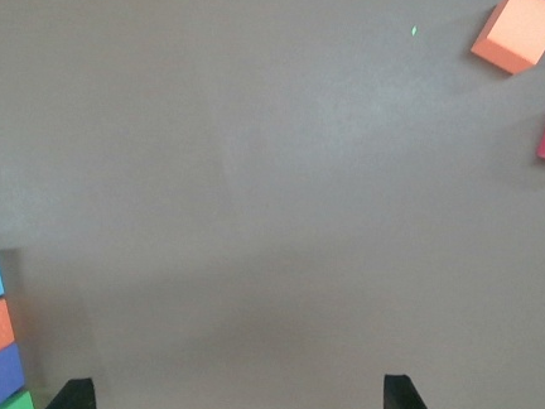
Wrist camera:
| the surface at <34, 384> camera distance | 0.655 m |
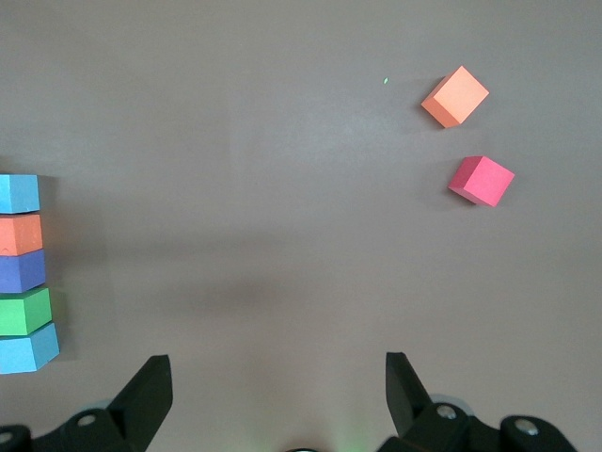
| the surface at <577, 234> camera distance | 0.645 m |
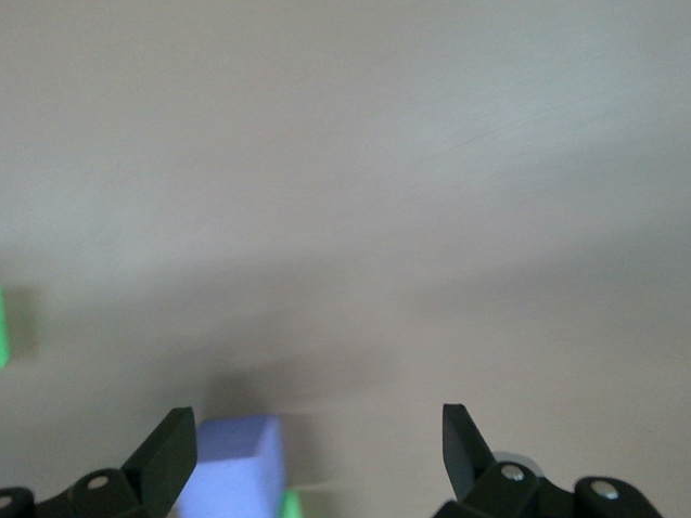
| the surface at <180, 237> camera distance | 0.316 m |
